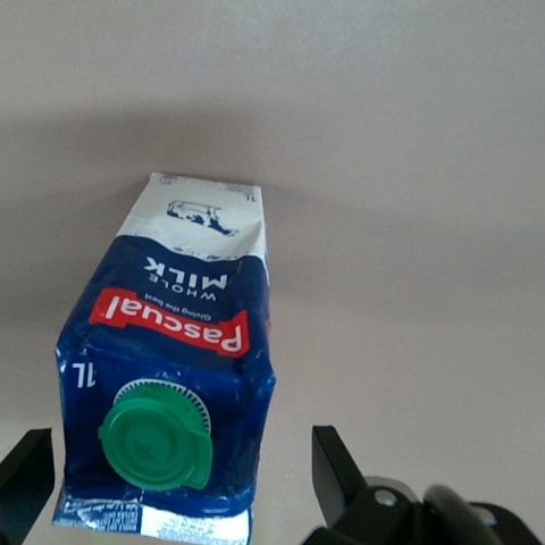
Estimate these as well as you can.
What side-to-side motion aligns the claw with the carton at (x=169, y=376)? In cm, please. Left: 0.2cm
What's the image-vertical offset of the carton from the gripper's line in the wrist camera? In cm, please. Up: 3.2cm
